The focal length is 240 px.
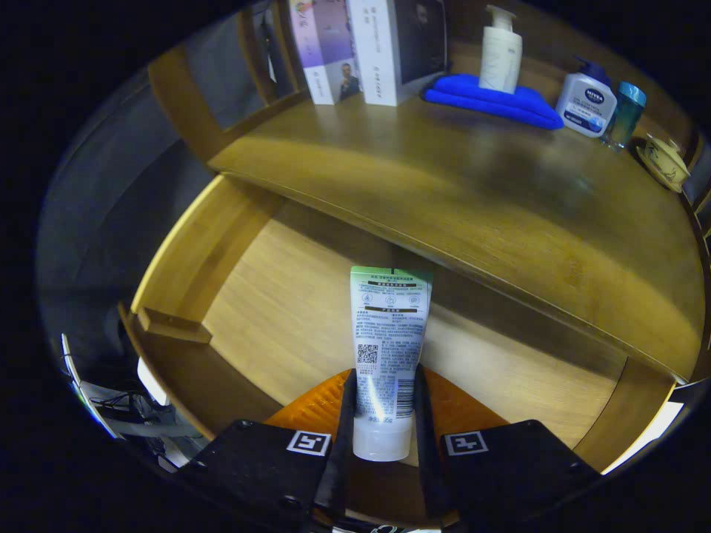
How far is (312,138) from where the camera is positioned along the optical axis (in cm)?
16.9

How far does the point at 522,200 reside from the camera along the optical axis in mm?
107

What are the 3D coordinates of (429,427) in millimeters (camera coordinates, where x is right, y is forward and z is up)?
(25, 69, -70)

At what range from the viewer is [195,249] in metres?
0.206

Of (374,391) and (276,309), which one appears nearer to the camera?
(374,391)

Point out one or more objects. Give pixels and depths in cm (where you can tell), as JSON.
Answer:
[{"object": "pale wooden drawer", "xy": [282, 296], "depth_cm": 23.9}, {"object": "folded blue cloth", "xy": [497, 100]}, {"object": "teal cylindrical bottle", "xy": [626, 110]}, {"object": "small cream-coloured cup", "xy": [663, 158]}, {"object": "polished wooden worktop", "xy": [504, 200], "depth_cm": 10.9}, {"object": "cream pump bottle", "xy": [501, 52]}]

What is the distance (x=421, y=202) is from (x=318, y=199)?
0.188ft

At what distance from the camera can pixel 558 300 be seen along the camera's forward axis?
0.080m

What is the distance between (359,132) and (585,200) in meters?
0.172

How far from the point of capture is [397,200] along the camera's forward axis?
0.121 metres

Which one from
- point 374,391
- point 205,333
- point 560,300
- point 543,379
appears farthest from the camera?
point 205,333

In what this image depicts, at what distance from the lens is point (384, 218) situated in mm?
117

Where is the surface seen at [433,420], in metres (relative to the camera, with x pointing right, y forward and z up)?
(0.028, 0.073, -0.069)

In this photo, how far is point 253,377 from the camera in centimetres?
21.0

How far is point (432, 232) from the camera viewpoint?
0.109 m

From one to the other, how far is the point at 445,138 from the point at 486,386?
0.764 ft

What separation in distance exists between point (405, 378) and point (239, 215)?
9.33 inches

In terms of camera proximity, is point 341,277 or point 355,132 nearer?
point 355,132
